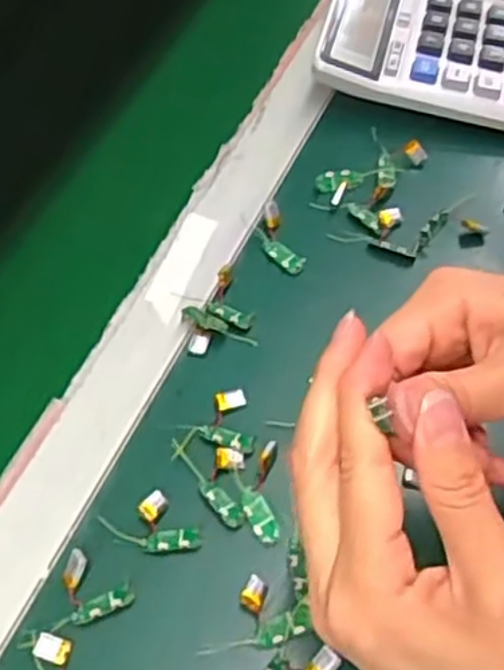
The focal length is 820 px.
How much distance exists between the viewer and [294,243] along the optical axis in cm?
48.5

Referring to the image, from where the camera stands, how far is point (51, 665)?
386 millimetres

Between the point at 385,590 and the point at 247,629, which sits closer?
the point at 385,590

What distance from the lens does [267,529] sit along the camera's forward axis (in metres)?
0.409

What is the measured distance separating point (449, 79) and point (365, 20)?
0.236ft

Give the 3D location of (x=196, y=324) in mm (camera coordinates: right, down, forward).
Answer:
(-31, -6, 458)

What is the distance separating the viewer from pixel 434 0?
530 millimetres

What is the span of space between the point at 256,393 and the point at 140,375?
2.55 inches

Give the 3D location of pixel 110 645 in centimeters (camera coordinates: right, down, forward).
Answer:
(-6.3, 13.7, 38.9)

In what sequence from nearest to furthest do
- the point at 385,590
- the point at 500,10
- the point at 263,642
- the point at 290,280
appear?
1. the point at 385,590
2. the point at 263,642
3. the point at 290,280
4. the point at 500,10

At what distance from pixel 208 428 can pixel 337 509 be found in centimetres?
17.7

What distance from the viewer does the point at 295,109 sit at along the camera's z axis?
0.529 meters

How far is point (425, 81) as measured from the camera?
0.504 meters

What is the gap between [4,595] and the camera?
0.407 meters

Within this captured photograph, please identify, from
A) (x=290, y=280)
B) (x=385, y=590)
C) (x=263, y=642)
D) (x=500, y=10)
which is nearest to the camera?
(x=385, y=590)

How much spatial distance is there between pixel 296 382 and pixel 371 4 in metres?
0.269

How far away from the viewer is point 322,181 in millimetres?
501

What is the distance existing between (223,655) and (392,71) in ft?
1.136

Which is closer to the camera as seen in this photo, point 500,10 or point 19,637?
point 19,637

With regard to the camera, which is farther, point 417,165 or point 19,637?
point 417,165

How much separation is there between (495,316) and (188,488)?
19.4cm

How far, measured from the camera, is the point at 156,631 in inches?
15.42

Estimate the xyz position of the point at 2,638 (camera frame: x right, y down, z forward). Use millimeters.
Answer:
(-114, 136, 396)
